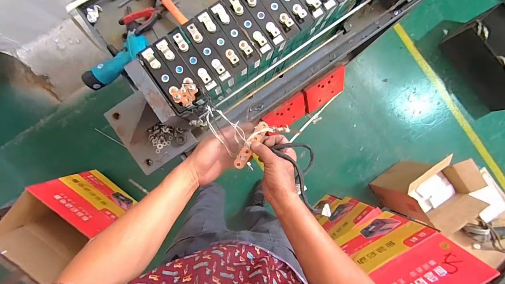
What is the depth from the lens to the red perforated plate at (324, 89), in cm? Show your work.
Edge pixels: (344, 65), (307, 112)
Actual span across the view ≈ 35.9 cm
Span in pixels = √((344 − 307)² + (112 − 65)²) = 60 px
Focal length ≈ 220 px
Distance = focal length × actual span ÷ span in pixels = 220 × 35.9 ÷ 60 = 131.6 cm
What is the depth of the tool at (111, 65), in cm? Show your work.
Edge pixels: (88, 87), (144, 36)
Actual span across the view ≈ 22.0 cm
Span in pixels = √((144 − 88)² + (87 − 36)²) = 76 px
Distance = focal length × actual span ÷ span in pixels = 220 × 22.0 ÷ 76 = 63.7 cm
